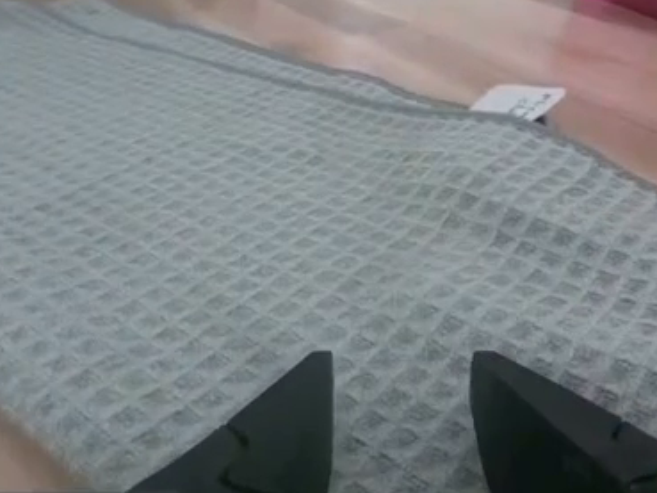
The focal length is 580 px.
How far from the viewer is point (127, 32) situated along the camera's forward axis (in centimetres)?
31.6

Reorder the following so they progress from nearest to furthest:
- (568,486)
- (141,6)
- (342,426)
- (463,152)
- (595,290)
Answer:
(568,486) < (342,426) < (595,290) < (463,152) < (141,6)

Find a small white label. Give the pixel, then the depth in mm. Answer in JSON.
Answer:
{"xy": [519, 102], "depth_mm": 236}

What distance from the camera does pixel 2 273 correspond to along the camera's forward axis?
0.16m

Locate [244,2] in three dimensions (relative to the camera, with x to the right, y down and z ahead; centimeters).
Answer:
(-5.1, -15.0, 36.5)

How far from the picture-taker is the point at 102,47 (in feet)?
0.98

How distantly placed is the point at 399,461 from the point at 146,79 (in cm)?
21.6

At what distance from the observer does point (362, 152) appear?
0.687 ft

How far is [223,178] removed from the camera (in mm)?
198

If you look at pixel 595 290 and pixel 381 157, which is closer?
pixel 595 290

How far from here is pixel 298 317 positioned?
142 mm

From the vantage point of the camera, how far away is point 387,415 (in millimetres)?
118

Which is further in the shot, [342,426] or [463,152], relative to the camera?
[463,152]

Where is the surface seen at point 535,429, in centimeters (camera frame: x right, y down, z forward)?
(2.8, 2.5, 7.7)

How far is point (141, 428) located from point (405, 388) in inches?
2.18

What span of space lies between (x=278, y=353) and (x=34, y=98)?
18.5cm

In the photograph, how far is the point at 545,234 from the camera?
0.532 ft

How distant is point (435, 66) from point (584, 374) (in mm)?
187
